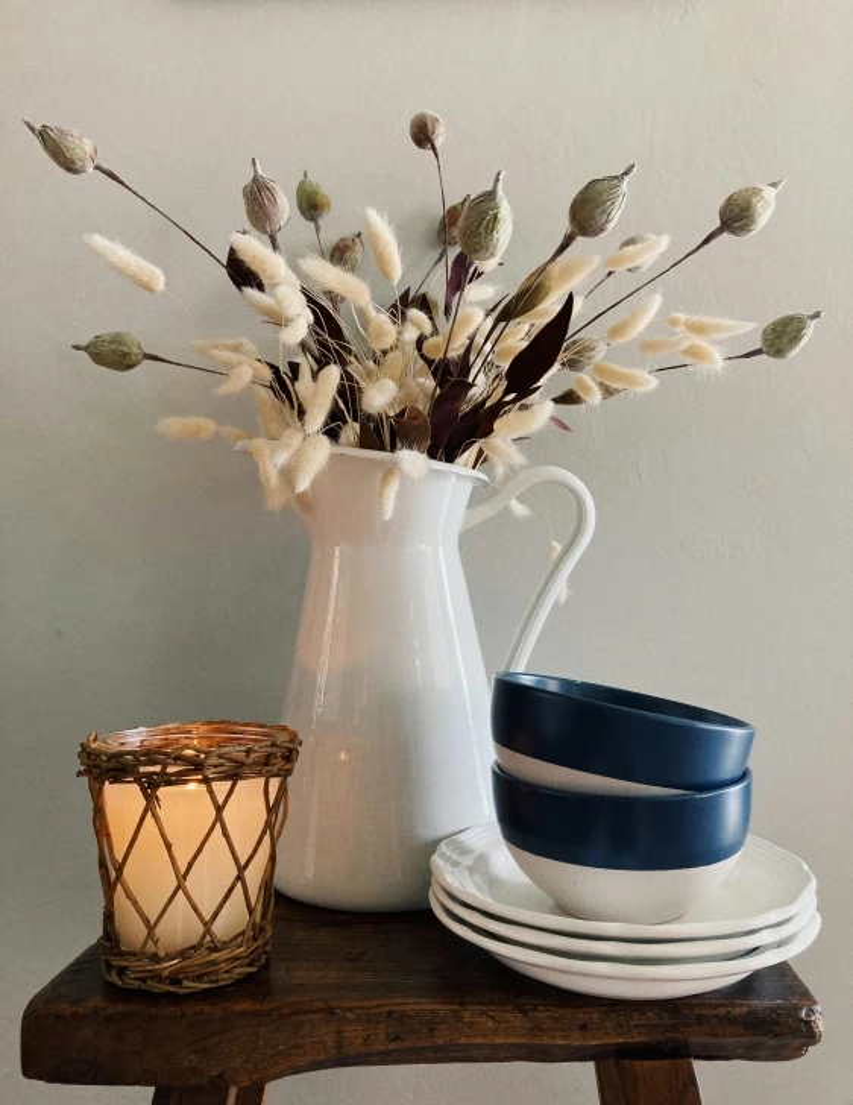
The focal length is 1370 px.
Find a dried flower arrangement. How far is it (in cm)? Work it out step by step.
Location: (422, 331)
Endpoints: (82, 349), (817, 313)
Apparent size = √((817 − 82)² + (349 − 313)²) = 736 px
Real size ≈ 44.3 cm
Depth = focal length × real size / apparent size = 1370 × 44.3 / 736 = 82.5 cm
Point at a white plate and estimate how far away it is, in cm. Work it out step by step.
Location: (630, 973)
Endpoints: (436, 916), (803, 949)
Apparent size = √((803 − 436)² + (949 − 916)²) = 368 px
Real size ≈ 18.4 cm
Depth = focal length × real size / apparent size = 1370 × 18.4 / 368 = 68.5 cm
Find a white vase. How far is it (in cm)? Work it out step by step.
Location: (393, 679)
Endpoints: (352, 906), (430, 465)
Apparent size = √((430 − 352)² + (906 − 465)²) = 448 px
Real size ≈ 27.4 cm
Depth = focal length × real size / apparent size = 1370 × 27.4 / 448 = 83.8 cm
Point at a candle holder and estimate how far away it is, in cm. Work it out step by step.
Location: (188, 849)
Endpoints: (173, 991), (201, 721)
Apparent size = √((201 − 173)² + (991 − 721)²) = 271 px
Real size ≈ 14.4 cm
Depth = focal length × real size / apparent size = 1370 × 14.4 / 271 = 72.8 cm
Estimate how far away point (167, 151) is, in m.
1.036
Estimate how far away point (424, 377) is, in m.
0.853
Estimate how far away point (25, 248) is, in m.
1.035
